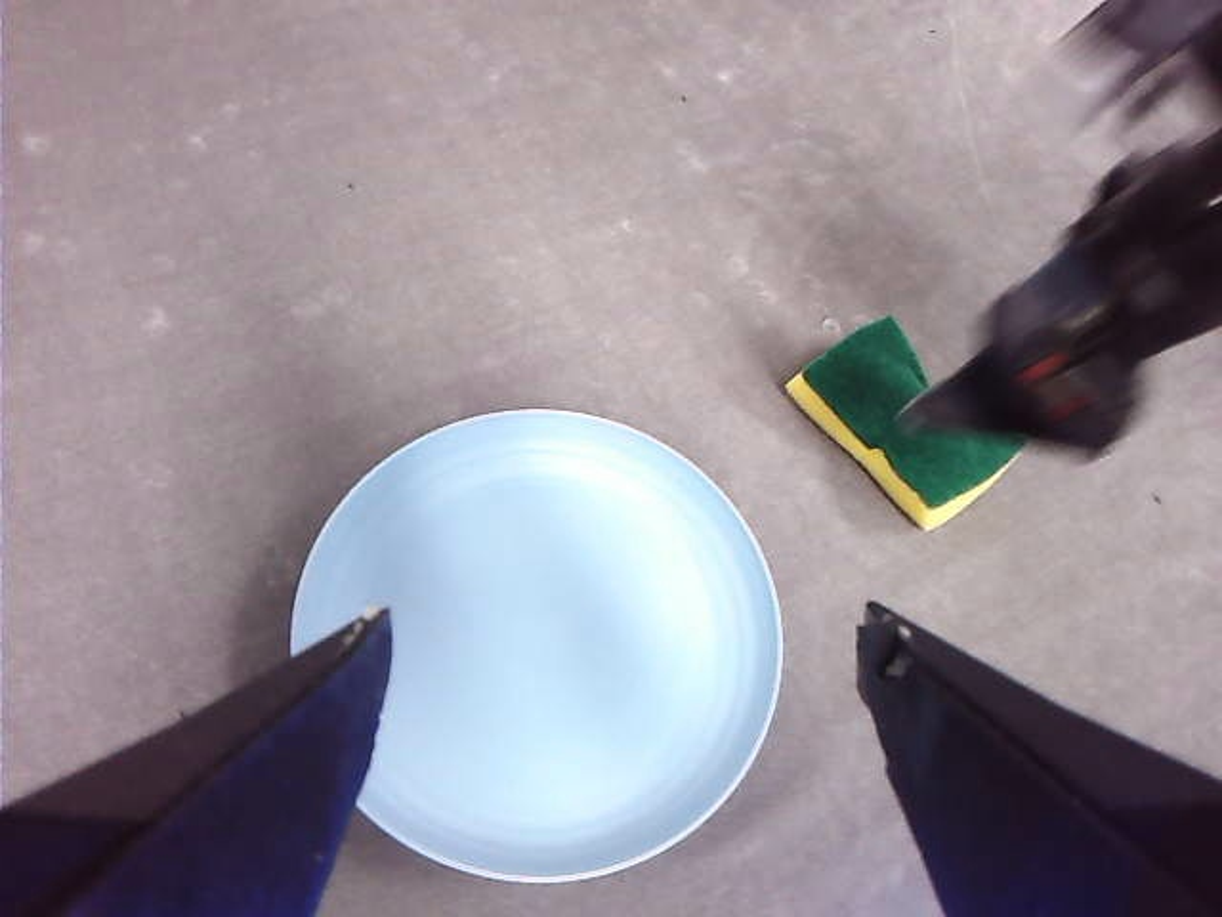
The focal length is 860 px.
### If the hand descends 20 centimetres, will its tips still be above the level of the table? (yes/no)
yes

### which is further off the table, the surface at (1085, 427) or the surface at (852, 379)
The surface at (1085, 427) is higher.

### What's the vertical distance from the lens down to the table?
The camera is at 37.2 centimetres.

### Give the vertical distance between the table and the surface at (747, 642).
It's 1.5 centimetres up.

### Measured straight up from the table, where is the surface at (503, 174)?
Its height is 0.0 centimetres.

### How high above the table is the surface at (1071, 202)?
It's 0.0 centimetres up.

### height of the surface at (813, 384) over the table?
Its height is 2.8 centimetres.

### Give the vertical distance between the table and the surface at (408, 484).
It's 1.7 centimetres up.

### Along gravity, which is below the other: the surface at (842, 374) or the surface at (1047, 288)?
The surface at (842, 374) is lower.

